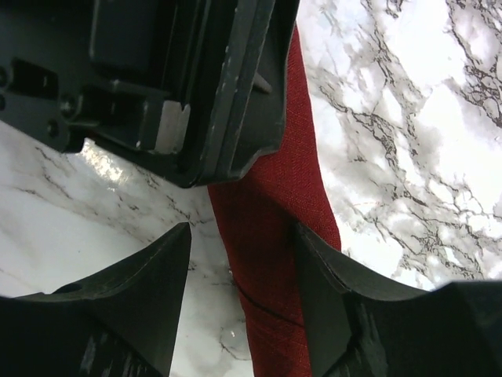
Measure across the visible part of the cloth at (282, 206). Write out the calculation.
Physical size ≈ 5.8 cm
Opposite edges: (216, 220), (326, 198)
Apparent size = √((326 - 216)² + (220 - 198)²) = 112 px
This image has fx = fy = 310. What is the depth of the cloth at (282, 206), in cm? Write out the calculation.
Distance = focal length × physical size / apparent size = 310 × 5.8 / 112 = 16.1 cm
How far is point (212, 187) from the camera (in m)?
0.155
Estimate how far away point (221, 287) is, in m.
0.185
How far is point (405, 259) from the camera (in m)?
0.204
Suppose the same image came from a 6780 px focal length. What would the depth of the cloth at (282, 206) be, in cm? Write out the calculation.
Distance = focal length × physical size / apparent size = 6780 × 5.8 / 112 = 351.1 cm
